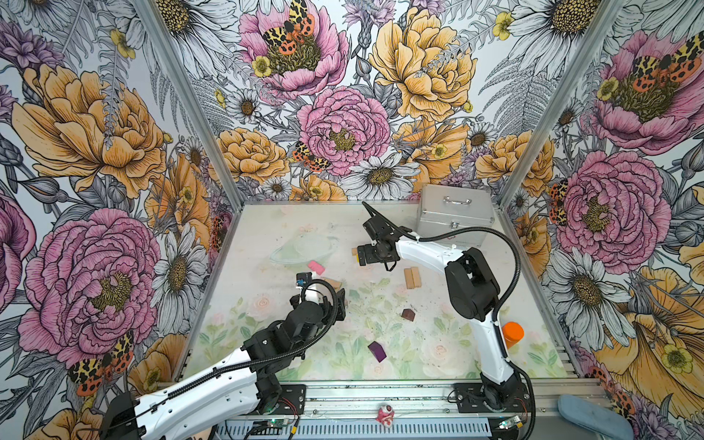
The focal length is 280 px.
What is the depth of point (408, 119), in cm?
98.0
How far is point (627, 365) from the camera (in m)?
0.704
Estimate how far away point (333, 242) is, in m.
1.100
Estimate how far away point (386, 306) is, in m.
0.933
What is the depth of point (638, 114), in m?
0.672
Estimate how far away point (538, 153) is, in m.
1.040
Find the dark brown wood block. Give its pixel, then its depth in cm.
(407, 314), 89.8 cm
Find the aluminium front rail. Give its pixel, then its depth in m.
(464, 406), 0.741 m
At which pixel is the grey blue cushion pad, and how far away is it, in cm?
(586, 414), 71.0 cm
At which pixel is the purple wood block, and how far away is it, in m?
(377, 349), 0.830 m
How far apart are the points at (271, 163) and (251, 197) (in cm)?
23.5
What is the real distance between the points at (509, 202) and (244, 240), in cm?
115.0
